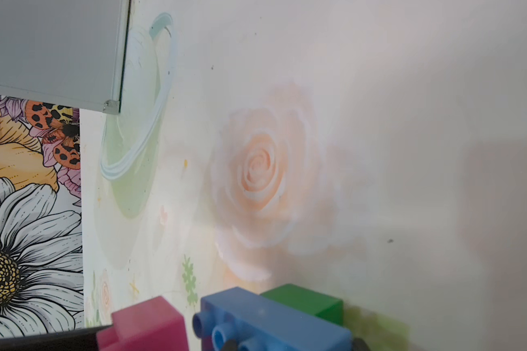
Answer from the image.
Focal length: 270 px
How would you describe where the light-blue brick at pixel <294, 348> is, relative to the fingers, on all three gripper axes in mm?
left by 0 mm, up by 7 mm and back by 5 mm
What is the Euclidean distance from the gripper fingertips to the dark green brick at pixel <313, 303> in mm?
24 mm
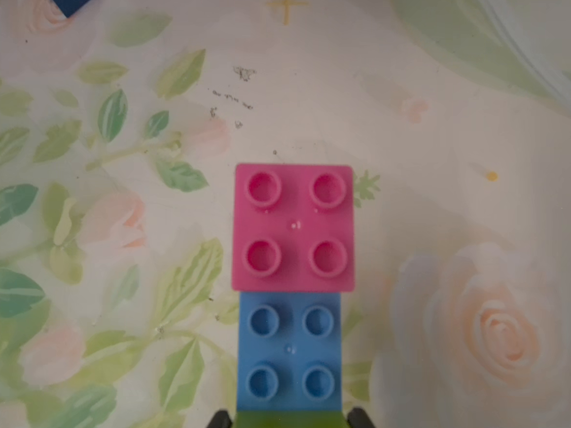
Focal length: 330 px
How would you describe where the pink brick is, relative to the fingers, on all three gripper axes in mm?
right by 0 mm, up by 47 mm and forward by 25 mm
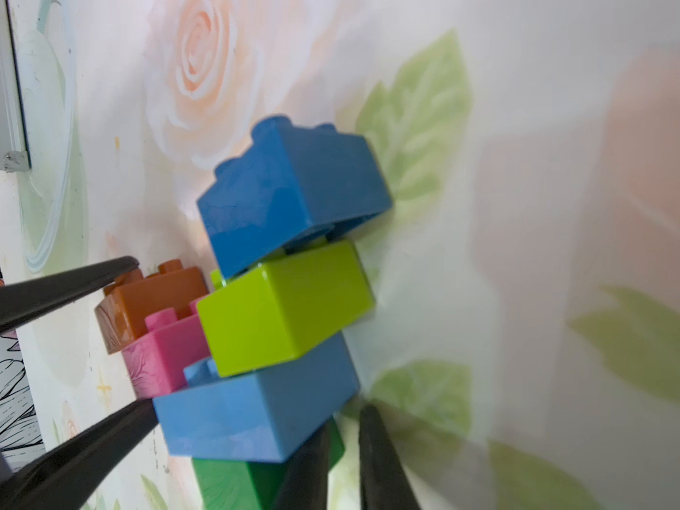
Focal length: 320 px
How would you describe where the pink brick at pixel <170, 348> is, relative to the fingers, on all three gripper axes in mm?
left by 61 mm, up by 4 mm and forward by 22 mm
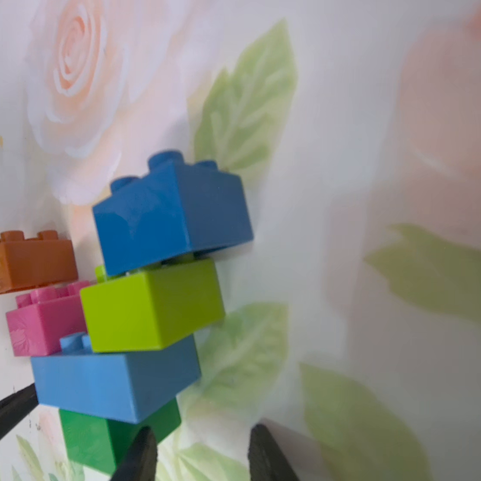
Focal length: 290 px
How would you describe where the lime brick at pixel <147, 308> is, relative to the fingers, on all three gripper axes in mm?
left by 16 mm, up by 43 mm and forward by 5 mm
